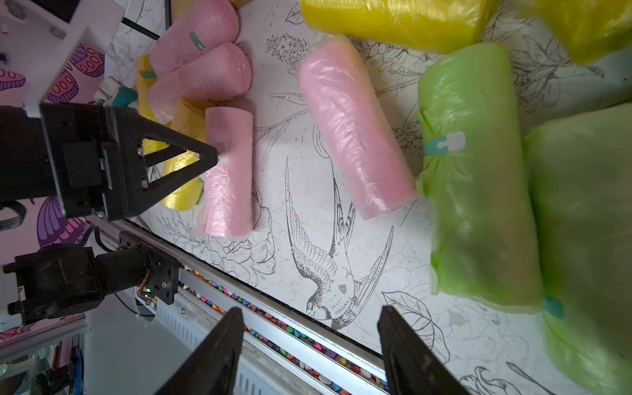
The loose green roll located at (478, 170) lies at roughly 5.0 inches from the camera.
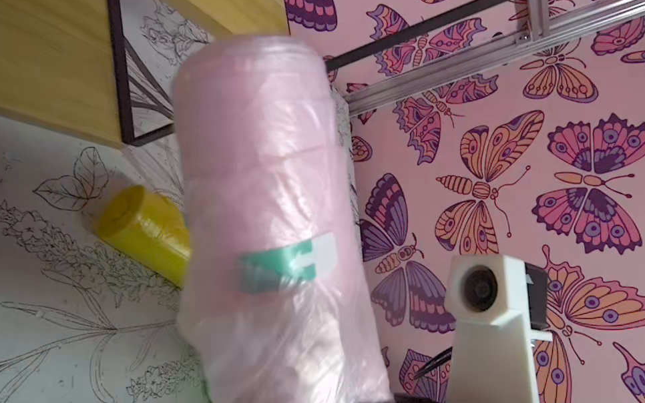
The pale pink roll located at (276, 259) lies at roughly 4.6 inches from the camera.
